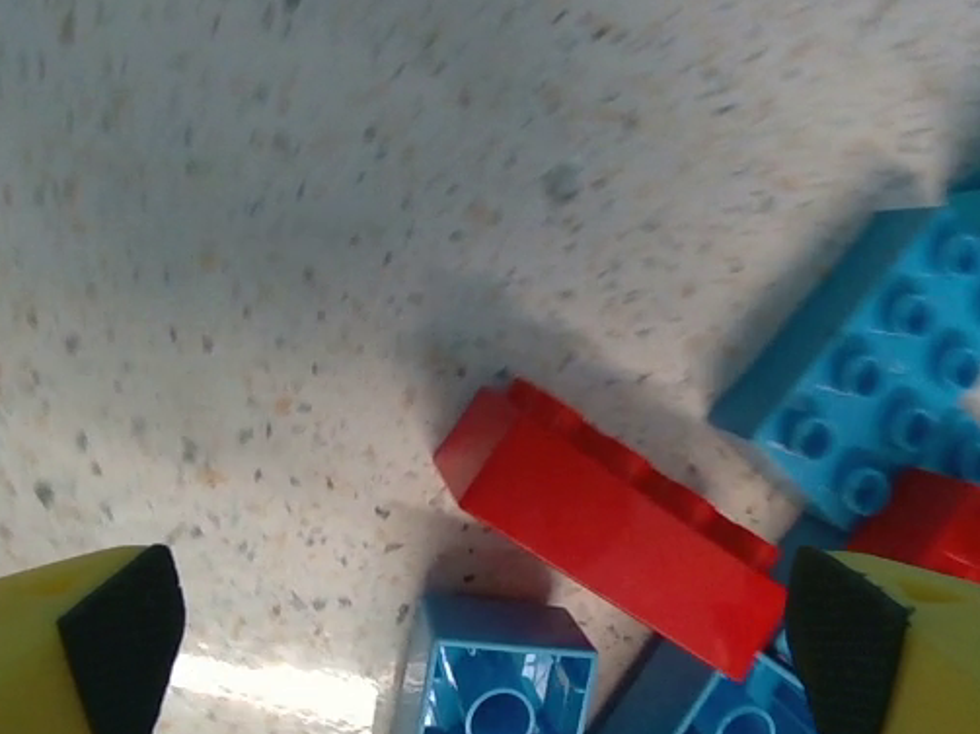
Input: A robot computes the horizontal offset from the upturned blue brick at (x=493, y=701) to the light-blue brick at (x=883, y=380) in image pixels, with x increasing rightward. Is that offset positive or negative? Format: JSON
Output: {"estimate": "positive"}
Input: Is the light-blue brick at (x=883, y=380) lost if only the left half of the frame is kept? Format: JSON
Output: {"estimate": "yes"}
